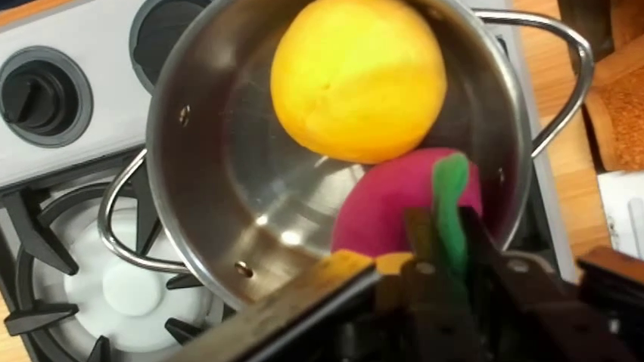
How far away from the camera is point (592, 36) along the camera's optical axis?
296mm

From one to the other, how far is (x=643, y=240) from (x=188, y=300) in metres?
0.23

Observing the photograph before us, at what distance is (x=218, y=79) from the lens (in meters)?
0.21

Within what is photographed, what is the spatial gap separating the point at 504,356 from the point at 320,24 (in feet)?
0.39

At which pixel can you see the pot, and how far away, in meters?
(202,98), 0.206 meters

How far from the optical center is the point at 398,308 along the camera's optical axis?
0.11 m

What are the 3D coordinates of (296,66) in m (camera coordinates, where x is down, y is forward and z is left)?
(-0.036, 0.178, 0.008)

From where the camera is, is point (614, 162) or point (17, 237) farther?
point (17, 237)

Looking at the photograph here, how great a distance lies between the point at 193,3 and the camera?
0.815 feet

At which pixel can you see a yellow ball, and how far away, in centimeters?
[357,76], 17.2 centimeters

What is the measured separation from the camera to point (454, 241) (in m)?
0.14

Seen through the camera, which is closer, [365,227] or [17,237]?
[365,227]

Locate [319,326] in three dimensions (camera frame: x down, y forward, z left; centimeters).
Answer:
(2.6, 10.0, 0.0)

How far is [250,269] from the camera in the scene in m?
0.22

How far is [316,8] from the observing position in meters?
0.18

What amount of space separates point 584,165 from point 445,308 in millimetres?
181

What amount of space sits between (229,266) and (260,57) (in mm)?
80

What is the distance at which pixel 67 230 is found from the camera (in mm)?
288

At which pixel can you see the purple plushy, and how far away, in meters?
[376, 215], 0.184 meters

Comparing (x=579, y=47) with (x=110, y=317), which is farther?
(x=110, y=317)
